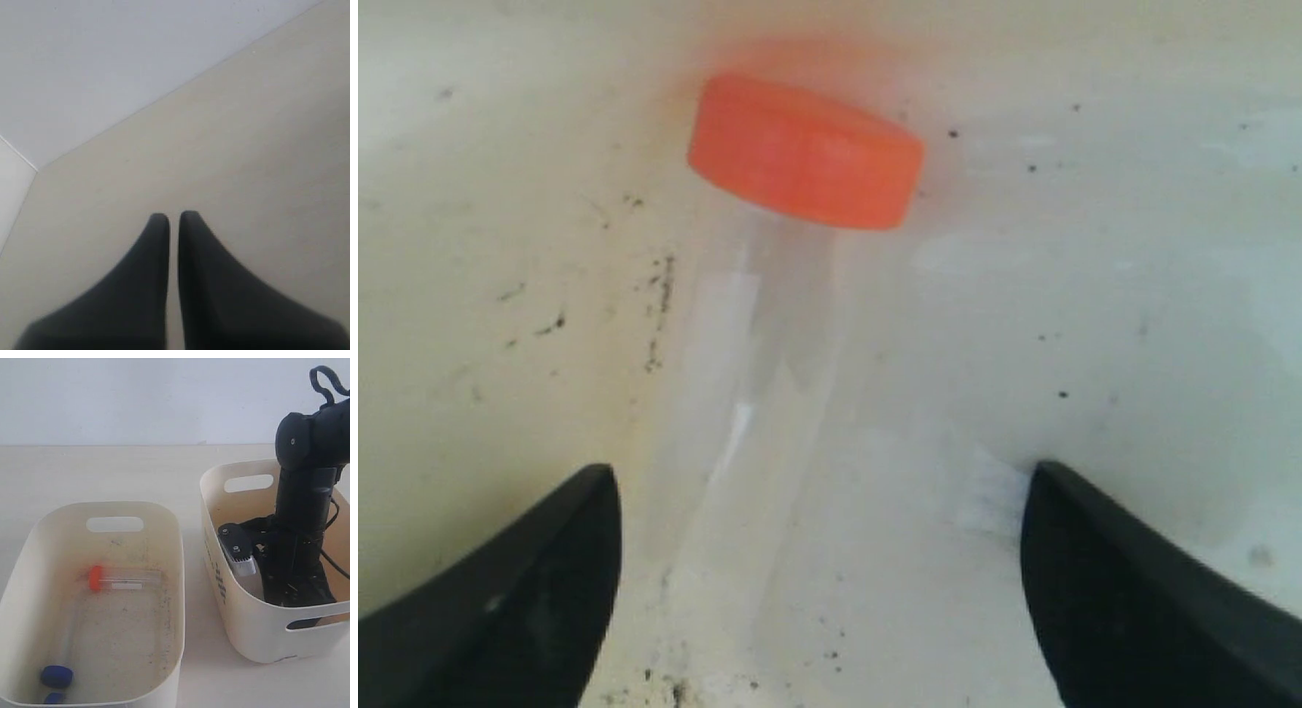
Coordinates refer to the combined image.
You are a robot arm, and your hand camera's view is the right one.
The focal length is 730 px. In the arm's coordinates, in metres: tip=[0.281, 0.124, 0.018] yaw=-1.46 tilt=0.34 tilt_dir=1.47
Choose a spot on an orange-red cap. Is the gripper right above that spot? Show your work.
Orange-red cap: at (805, 151)
Where the gripper would land: (848, 477)
Gap right in the image ≈ -0.001 m
Gap up in the image ≈ 0.060 m
Image right, in the arm's axes = (cos(yaw), sin(yaw)) = (cos(-1.46), sin(-1.46)) = (0.111, -0.994)
Image up, in the arm's axes = (-sin(yaw), cos(yaw)) = (0.994, 0.111)
Move = gap right × image right + gap up × image up = -0.001 × (0.111, -0.994) + 0.060 × (0.994, 0.111) = (0.060, 0.008) m
Target = tip + move = (0.281, 0.124) + (0.060, 0.008) = (0.341, 0.132) m
Distance to move = √(0.060² + 0.008²) = 0.061 m
Lined up (within 0.02 m)? 0.061 ≥ 0.02, so no
